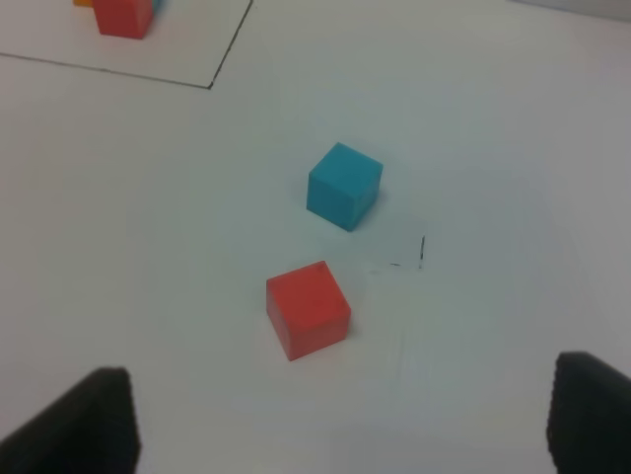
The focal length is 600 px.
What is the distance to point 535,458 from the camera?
0.348m

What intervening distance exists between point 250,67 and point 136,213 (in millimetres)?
191

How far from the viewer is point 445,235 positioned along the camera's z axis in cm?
44.4

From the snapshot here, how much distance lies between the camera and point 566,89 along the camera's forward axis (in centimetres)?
56.5

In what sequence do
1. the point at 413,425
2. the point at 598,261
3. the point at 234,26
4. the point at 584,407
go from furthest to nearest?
1. the point at 234,26
2. the point at 598,261
3. the point at 413,425
4. the point at 584,407

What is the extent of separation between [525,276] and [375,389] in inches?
5.62

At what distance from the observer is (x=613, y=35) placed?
62.8 centimetres

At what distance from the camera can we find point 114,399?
4.24 inches

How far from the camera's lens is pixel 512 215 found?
46.1 centimetres

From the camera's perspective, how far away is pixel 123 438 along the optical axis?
0.366 feet

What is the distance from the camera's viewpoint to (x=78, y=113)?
1.609 feet

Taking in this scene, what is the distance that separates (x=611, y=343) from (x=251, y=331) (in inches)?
9.30

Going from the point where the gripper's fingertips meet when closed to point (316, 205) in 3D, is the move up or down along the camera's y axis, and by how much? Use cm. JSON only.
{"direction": "up", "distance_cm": 5.3}

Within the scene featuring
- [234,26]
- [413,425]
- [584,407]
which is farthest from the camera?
[234,26]

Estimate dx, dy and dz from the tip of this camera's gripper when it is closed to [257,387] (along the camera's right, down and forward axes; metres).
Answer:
(-0.038, 0.059, 0.239)

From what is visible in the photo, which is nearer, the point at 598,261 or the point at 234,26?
the point at 598,261

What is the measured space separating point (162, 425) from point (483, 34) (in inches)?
18.99

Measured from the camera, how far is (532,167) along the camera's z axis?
496 millimetres

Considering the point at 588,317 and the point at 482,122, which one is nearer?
the point at 588,317

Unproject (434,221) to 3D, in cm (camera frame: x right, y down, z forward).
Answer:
(8.8, -1.2, 45.1)

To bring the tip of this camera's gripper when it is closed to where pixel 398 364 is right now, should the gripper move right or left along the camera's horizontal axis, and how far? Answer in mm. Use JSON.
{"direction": "right", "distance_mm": 48}

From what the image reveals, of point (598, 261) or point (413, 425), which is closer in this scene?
point (413, 425)

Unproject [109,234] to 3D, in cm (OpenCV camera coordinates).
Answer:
(-14.4, -0.2, 41.8)

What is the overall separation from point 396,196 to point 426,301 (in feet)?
0.314

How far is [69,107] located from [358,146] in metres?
0.238

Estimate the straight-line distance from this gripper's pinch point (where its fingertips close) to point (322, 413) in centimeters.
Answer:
24.4

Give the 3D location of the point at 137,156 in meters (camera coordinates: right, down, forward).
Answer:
(-0.139, -0.063, 0.467)
